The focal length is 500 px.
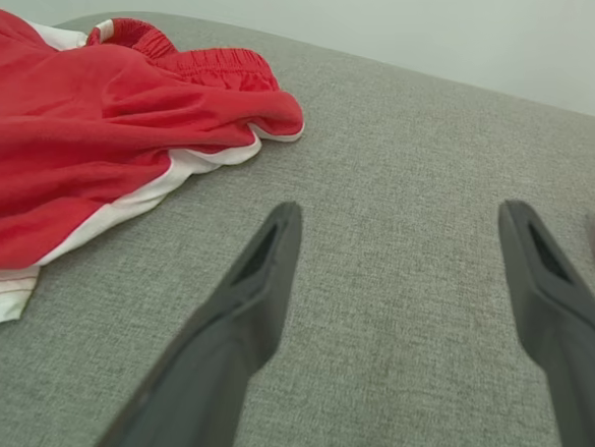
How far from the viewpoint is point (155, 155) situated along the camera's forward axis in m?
0.23

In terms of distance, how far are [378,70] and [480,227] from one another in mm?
209

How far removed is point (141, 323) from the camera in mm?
192

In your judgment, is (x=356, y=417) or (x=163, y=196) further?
(x=163, y=196)

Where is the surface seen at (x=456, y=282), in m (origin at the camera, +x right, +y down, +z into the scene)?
(0.070, 0.026, 0.210)

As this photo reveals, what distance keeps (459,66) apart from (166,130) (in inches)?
17.47

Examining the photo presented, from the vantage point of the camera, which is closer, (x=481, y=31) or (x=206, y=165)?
(x=206, y=165)

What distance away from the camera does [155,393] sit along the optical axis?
0.07 m

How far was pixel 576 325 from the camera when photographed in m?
0.07

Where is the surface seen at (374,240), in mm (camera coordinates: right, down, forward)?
(36, 8, 225)

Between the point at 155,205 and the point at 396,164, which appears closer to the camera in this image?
the point at 155,205

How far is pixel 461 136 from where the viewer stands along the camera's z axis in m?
0.31

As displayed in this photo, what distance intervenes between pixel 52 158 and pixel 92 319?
64 mm

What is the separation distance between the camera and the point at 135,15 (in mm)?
482

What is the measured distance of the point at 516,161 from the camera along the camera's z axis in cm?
29.1

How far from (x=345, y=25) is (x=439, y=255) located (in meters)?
0.43

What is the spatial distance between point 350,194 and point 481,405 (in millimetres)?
119

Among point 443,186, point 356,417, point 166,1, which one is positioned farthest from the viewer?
point 166,1

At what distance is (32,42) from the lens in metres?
0.32

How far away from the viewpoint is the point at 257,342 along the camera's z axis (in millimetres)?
84

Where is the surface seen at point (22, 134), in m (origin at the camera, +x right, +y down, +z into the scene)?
(-0.101, -0.034, 0.202)

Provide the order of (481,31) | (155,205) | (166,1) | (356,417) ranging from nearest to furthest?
(356,417), (155,205), (481,31), (166,1)

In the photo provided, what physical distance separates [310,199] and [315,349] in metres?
0.08
